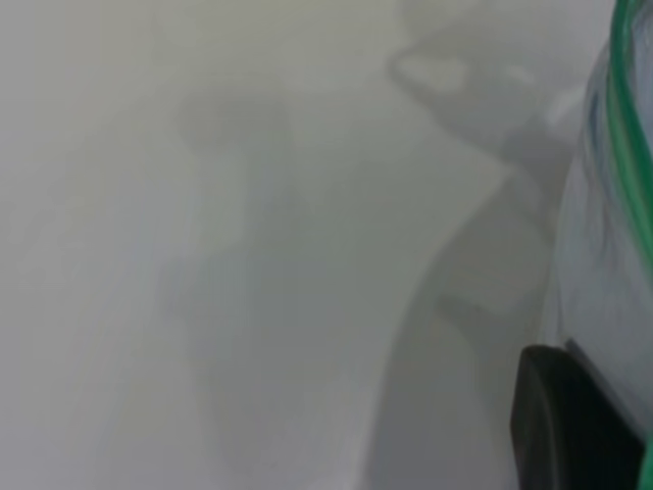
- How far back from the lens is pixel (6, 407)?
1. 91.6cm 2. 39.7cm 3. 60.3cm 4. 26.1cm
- 4.
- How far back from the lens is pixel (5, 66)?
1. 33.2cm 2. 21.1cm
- 1.
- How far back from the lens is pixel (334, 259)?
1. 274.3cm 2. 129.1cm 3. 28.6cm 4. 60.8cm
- 3.
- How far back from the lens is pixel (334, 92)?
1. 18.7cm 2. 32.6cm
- 2.
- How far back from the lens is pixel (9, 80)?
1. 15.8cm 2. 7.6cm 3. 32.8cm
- 3.
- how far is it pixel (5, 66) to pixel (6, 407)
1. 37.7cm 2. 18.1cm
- 2.
